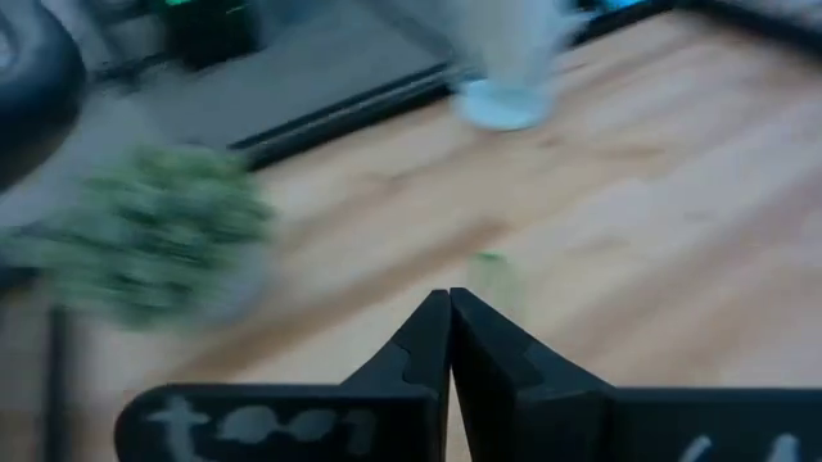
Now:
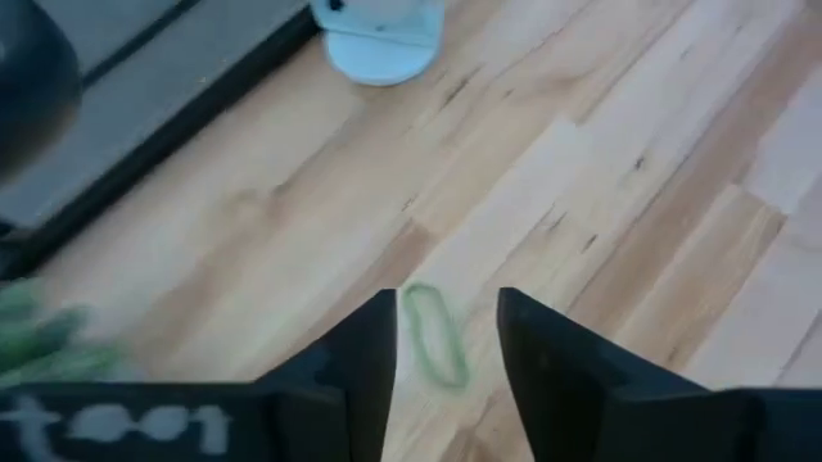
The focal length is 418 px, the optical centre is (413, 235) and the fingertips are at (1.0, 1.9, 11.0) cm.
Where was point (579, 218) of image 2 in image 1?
[633, 242]
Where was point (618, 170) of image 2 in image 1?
[677, 216]
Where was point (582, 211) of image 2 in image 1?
[637, 237]
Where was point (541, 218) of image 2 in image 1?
[600, 235]
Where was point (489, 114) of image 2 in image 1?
[574, 162]
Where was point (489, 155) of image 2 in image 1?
[568, 187]
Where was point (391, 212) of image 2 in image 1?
[478, 207]
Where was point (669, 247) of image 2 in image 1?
[711, 277]
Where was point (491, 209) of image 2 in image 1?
[560, 221]
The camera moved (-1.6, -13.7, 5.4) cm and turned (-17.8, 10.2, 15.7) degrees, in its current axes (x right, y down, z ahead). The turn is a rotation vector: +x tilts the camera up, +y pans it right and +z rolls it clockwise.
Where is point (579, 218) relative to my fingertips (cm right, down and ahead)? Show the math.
Match in image 1: (633, 242)
Lens distortion: small
Corrected for the turn = (633, 242) rotated by (17.8, -10.2, -15.7) degrees = (532, 64)
Disparity in y = 64 - 218 = -154 px
Pixels from centre = 64 - 235 = -171 px
Depth = (focal length * move down - pixels from centre * move ahead) / disparity = (418 * (-13.7) - (-171) * 5.4) / (-154) = (-5726.6 - (-923.4)) / (-154) = -4803.2 / (-154) = 31.2 cm
Right of the camera = (x - centre x) * depth / focal length = (579 - 413) * 31.2 / 418 = 12.4 cm
Down from the camera = (y - centre y) * depth / focal length = (218 - 235) * 31.2 / 418 = -1.3 cm
Offset = (right, down, depth) - fingertips = (12.4, -1.3, 31.2) - (1.0, 1.9, 11.0) = (11.4, -3.2, 20.2) cm
Between the fingers? no
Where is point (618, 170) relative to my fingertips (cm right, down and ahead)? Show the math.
Match in image 1: (677, 216)
Lens distortion: small
Corrected for the turn = (677, 216) rotated by (17.8, -10.2, -15.7) degrees = (569, 26)
Disparity in y = 26 - 170 = -144 px
Pixels from centre = 26 - 235 = -209 px
Depth = (focal length * move down - pixels from centre * move ahead) / disparity = (418 * (-13.7) - (-209) * 5.4) / (-144) = (-5726.6 - (-1128.6)) / (-144) = -4598 / (-144) = 31.9 cm
Right of the camera: about 15.8 cm
Down from the camera: about -5.0 cm
Offset = (right, down, depth) - fingertips = (15.8, -5.0, 31.9) - (1.0, 1.9, 11.0) = (14.8, -6.9, 20.9) cm
Between the fingers? no
